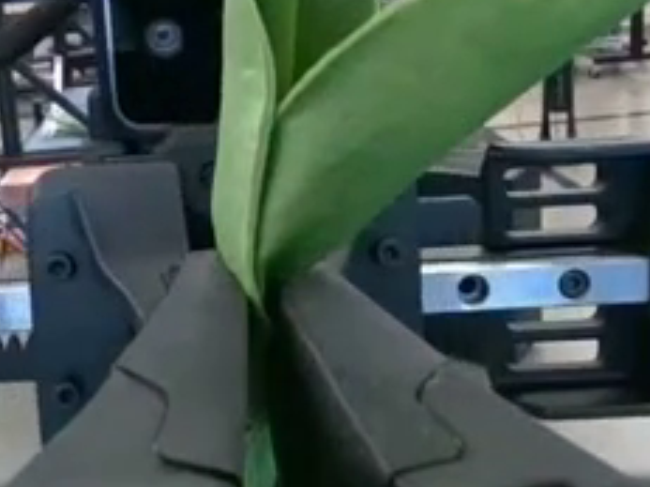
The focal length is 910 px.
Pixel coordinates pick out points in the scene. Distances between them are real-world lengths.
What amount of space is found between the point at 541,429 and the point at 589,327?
123mm

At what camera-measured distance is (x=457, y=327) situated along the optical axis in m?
0.18

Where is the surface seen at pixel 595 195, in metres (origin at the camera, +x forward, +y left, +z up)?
(0.187, -0.050, 0.010)

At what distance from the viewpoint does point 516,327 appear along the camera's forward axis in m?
0.18

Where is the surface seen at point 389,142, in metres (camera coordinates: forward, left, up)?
(0.092, -0.006, 0.010)

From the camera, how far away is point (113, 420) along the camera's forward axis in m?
0.07

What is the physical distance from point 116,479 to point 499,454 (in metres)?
0.03

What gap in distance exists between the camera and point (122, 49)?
18.8cm

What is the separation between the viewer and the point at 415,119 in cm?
9.1

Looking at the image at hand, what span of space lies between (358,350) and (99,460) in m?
0.03

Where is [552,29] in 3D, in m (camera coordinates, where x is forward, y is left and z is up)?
(0.089, -0.021, 0.020)

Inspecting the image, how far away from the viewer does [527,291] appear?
7.03 inches

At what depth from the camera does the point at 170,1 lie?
18.5cm

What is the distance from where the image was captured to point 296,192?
93 mm

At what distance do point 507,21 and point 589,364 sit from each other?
4.76 inches

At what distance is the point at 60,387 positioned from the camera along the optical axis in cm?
15.9
